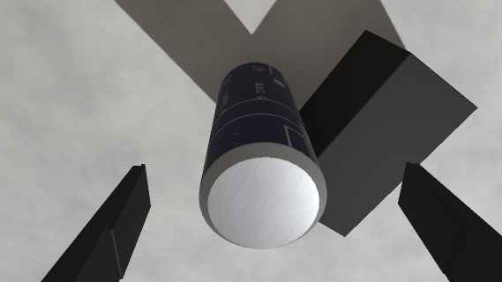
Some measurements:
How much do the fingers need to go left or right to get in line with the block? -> Right by 2.5 in
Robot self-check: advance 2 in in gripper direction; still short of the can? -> Nope
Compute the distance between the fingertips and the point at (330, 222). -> 4.9 in
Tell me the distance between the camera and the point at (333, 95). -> 9.1 in
